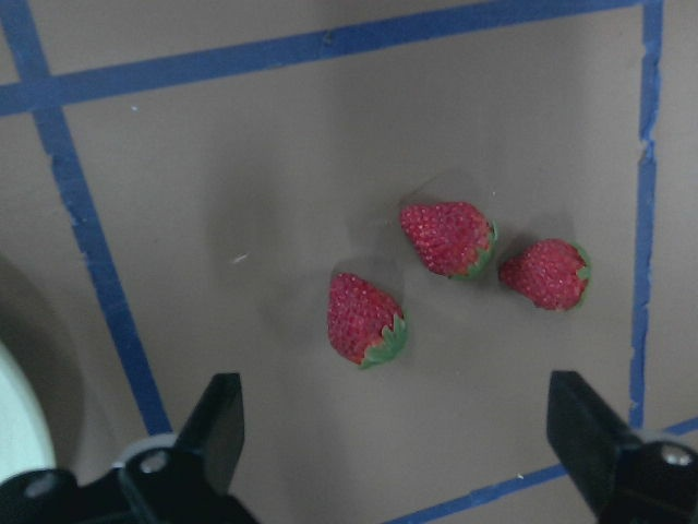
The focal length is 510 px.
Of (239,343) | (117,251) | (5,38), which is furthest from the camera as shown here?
(239,343)

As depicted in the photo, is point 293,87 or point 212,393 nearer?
point 212,393

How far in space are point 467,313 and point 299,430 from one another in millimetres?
94

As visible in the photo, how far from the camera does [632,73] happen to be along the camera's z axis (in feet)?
0.71

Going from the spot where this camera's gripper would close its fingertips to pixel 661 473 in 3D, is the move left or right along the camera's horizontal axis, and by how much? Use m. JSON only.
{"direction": "right", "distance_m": 0.044}

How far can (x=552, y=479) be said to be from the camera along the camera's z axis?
0.29 metres

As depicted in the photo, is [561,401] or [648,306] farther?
[648,306]

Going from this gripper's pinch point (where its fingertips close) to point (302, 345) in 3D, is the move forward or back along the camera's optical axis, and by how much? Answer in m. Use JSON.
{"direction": "forward", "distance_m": 0.063}

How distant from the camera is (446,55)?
195 mm

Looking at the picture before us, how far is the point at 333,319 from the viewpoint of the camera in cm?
20.5

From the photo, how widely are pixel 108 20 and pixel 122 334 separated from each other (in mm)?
114

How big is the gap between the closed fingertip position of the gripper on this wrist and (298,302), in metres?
0.07

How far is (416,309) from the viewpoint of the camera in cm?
23.0

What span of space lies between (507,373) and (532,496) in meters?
0.09

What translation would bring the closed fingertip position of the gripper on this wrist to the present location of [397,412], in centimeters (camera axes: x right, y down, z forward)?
(0.8, 3.4, 8.6)

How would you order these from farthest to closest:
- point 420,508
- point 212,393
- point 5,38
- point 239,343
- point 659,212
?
point 420,508 > point 659,212 > point 239,343 > point 5,38 > point 212,393

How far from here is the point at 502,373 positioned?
0.828 ft

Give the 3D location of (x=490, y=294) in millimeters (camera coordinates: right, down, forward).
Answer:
(61, 16, 236)

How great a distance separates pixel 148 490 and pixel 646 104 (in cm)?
23.6

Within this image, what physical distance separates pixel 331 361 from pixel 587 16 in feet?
0.58

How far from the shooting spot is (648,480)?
0.301ft

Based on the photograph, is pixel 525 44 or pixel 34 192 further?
pixel 525 44

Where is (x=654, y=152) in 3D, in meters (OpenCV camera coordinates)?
(0.135, -0.049, 0.232)

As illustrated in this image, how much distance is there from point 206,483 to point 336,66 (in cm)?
14.8

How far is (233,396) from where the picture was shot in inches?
5.27

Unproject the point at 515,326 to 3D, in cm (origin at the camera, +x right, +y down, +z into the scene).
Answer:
(7.6, 3.2, 24.5)

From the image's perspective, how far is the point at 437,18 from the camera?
19.0cm
